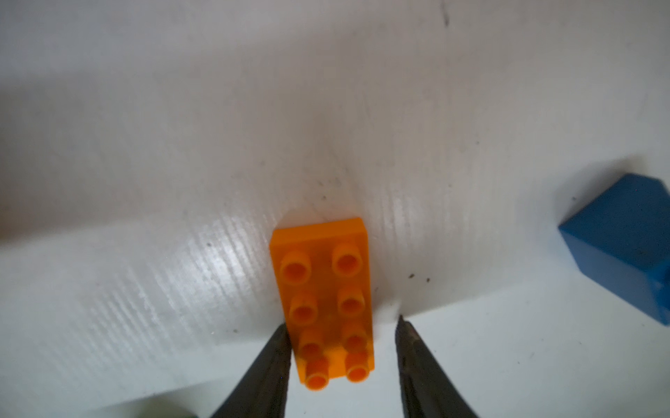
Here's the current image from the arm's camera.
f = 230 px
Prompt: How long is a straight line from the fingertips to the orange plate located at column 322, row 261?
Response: Roughly 3.8cm.

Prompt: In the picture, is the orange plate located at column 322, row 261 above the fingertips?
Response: Yes.

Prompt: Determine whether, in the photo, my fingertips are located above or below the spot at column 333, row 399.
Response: Above.

